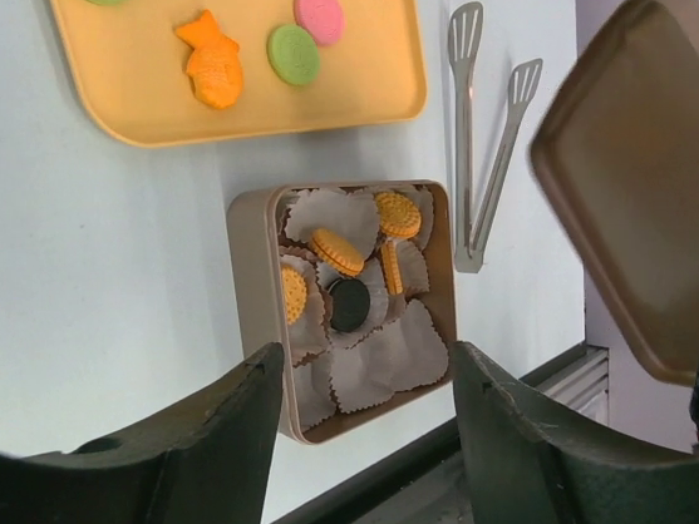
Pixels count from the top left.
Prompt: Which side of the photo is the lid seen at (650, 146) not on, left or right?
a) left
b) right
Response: a

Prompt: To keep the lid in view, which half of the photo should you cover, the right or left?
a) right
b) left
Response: b

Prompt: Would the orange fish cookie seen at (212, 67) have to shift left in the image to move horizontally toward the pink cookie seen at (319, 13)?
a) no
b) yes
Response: a

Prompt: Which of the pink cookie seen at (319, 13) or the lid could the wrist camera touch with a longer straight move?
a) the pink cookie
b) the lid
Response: a

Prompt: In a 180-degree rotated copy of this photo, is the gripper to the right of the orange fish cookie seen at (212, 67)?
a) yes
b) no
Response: b

